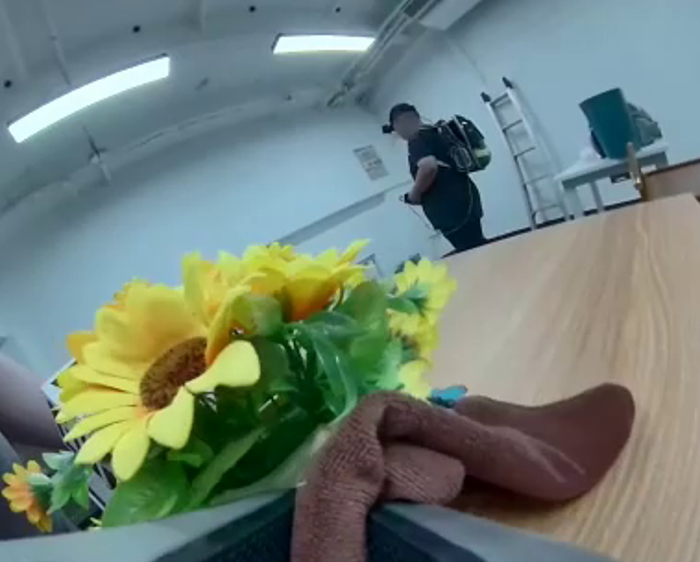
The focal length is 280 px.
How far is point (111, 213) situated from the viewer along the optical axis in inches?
96.74

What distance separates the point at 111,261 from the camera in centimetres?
238.8

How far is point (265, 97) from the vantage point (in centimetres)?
318.8

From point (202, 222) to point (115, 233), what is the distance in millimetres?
954

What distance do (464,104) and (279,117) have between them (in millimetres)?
2456

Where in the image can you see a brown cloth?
(473, 440)

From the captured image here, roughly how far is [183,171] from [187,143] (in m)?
0.39

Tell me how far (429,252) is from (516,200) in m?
1.57

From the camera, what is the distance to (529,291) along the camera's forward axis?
0.33 m

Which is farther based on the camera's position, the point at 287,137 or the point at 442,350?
the point at 287,137

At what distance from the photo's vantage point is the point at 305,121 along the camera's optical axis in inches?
152.56

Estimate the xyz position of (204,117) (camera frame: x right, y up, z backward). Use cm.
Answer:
(-154.0, 187.7, -276.9)

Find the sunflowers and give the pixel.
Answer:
(198, 366)

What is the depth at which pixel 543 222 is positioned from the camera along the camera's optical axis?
338.6 centimetres

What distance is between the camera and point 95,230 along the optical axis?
7.673 feet

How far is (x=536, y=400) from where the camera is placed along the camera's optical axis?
0.16 metres

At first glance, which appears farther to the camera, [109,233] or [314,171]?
[314,171]

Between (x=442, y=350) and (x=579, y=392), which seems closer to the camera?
(x=579, y=392)

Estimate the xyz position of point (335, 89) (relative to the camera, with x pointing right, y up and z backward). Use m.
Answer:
(-0.168, 2.733, -3.770)
